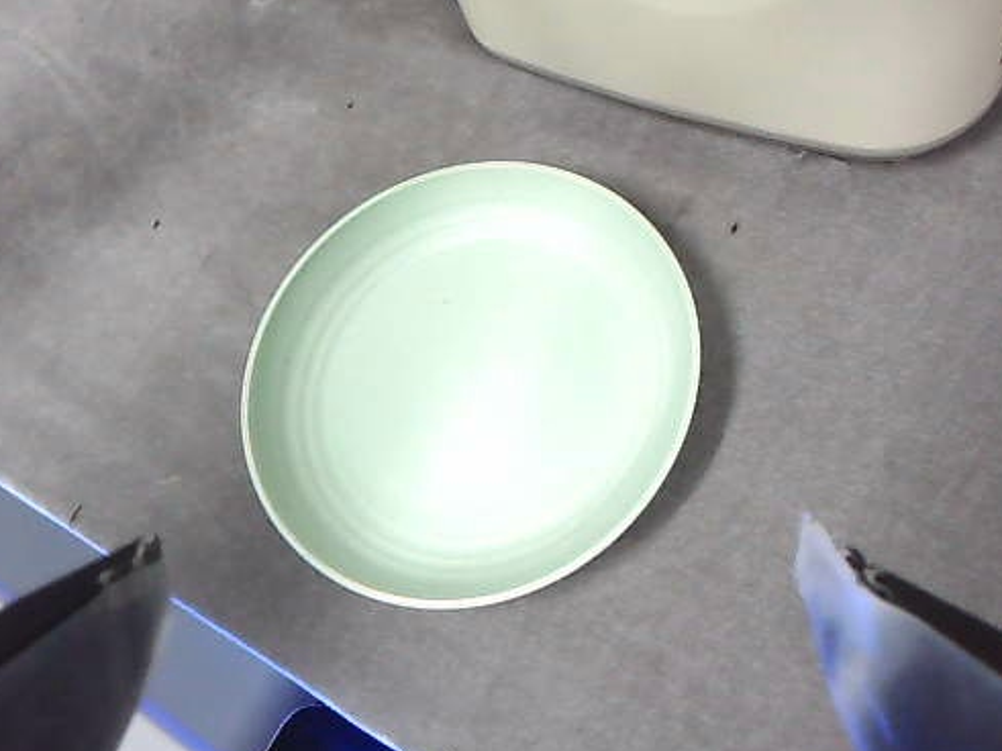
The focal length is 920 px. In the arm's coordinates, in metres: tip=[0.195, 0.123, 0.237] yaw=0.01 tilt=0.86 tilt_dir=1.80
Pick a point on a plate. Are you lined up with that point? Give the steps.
Plate: pixel (472, 384)
Spot straight below the gripper: (642, 727)
Gap right in the picture ≈ -0.063 m
Gap up in the picture ≈ 0.139 m
Picture right, in the arm's axes = (cos(yaw), sin(yaw)) = (cos(0.01), sin(0.01)) = (1.000, 0.010)
Picture up, in the arm's axes = (-sin(yaw), cos(yaw)) = (-0.010, 1.000)
Move = gap right · picture right + gap up · picture up = -0.063 · (1.000, 0.010) + 0.139 · (-0.010, 1.000) = (-0.064, 0.138) m
Target = tip + move = (0.195, 0.123) + (-0.064, 0.138) = (0.131, 0.261) m
Length of the move = √((-0.064)² + 0.138²) = 0.152 m
Lined up (within 0.02 m)? 0.152 ≥ 0.02, so no
